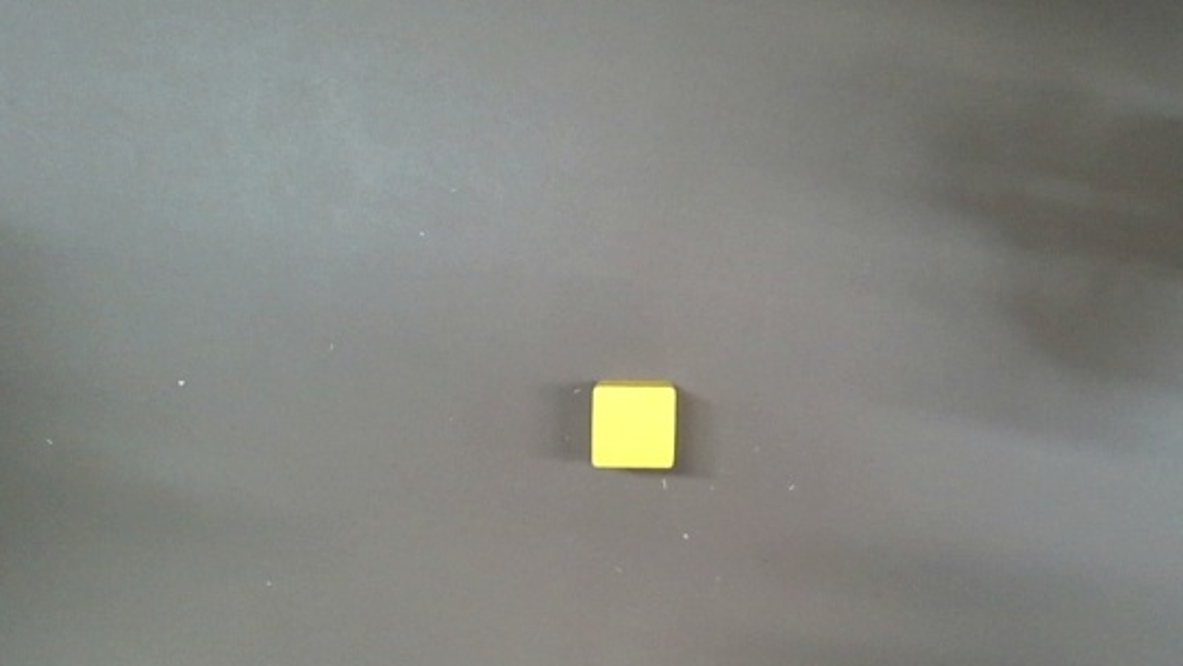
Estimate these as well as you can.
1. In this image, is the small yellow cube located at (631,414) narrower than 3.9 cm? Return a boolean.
False
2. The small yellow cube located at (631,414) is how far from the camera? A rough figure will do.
51 cm or so.
